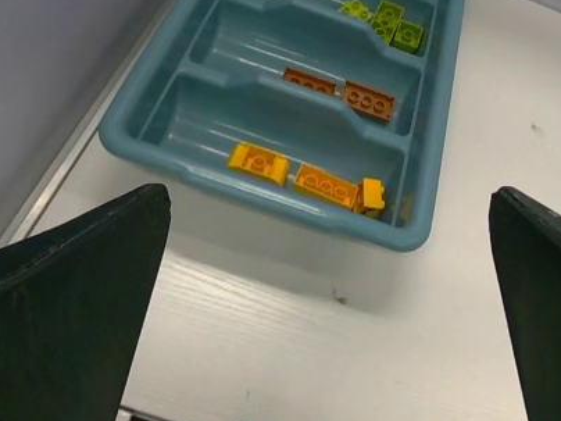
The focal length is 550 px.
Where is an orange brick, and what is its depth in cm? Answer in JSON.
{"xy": [371, 103], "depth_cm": 63.3}
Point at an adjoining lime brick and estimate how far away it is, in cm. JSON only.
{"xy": [408, 35], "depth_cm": 69.2}
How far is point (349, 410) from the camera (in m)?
0.464
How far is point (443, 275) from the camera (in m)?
0.557
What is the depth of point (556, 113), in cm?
73.1
